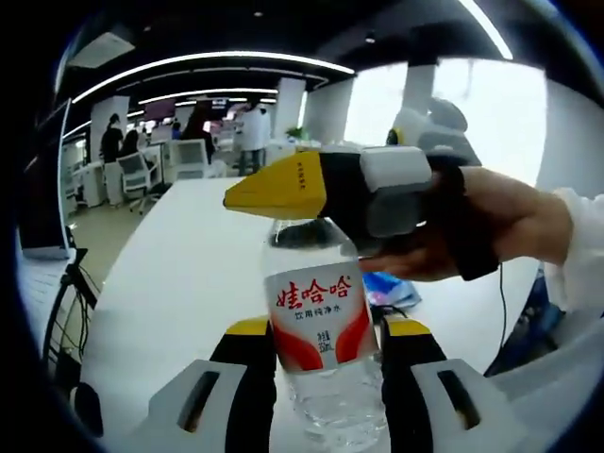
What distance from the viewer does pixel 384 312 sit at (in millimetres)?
344

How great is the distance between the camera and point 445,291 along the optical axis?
0.425 meters

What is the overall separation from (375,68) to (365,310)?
4458mm

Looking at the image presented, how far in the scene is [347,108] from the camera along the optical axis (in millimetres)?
3914

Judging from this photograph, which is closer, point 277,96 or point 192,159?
point 192,159

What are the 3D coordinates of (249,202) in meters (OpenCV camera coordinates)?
(-0.030, -0.013, 0.080)

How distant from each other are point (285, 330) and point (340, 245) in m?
0.050

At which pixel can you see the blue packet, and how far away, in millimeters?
(393, 289), 351 millimeters

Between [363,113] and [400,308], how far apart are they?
162.57 inches

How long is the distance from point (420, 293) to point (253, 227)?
1.575 feet

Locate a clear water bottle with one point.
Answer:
(320, 326)

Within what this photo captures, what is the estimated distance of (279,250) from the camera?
9.7 centimetres

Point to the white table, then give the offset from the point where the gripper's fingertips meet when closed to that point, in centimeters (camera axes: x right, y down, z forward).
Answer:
(178, 265), offset (-32.1, 2.5, 24.6)

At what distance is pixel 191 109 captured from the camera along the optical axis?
385.7 cm

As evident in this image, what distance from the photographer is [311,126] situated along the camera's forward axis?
5353 mm

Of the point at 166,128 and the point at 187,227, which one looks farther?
the point at 166,128

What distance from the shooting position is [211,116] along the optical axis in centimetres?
241.2

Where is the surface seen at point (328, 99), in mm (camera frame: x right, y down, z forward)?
(213, -3490, 4430)

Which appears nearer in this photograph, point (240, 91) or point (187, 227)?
point (187, 227)

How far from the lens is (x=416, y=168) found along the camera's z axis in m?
0.074
